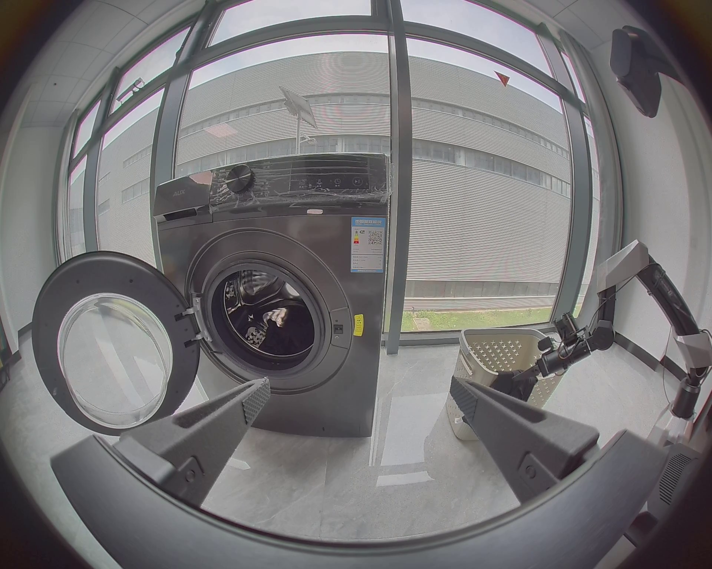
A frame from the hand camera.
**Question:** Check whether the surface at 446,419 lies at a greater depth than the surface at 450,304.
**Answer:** No.

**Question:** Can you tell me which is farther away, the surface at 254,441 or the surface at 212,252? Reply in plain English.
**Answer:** Looks like the surface at 254,441.

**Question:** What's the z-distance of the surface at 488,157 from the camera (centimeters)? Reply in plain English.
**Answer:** Depth: 85.0 centimetres.

